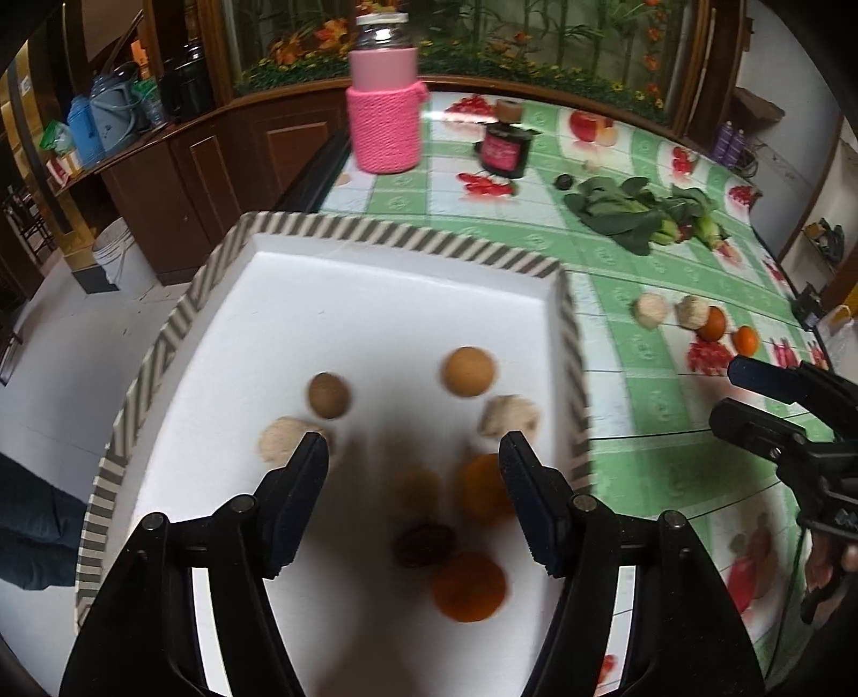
Counting sideways only, which of the brown ball at (328, 395) or the dark jar sits farther from the left side of the frame?
=> The dark jar
Is the sign of range_to(the brown ball at (328, 395)) minus range_to(the dark jar) positive or negative?
=> Negative
If a ripple spread out evenly in all directions from the camera, which object would it pass first, the dark jar or the tan ball at (468, 372)?
=> The tan ball
Dragging the mouse pointer from the brown ball at (328, 395) to the dark jar in this image, which way would it move, right or left?
=> Right
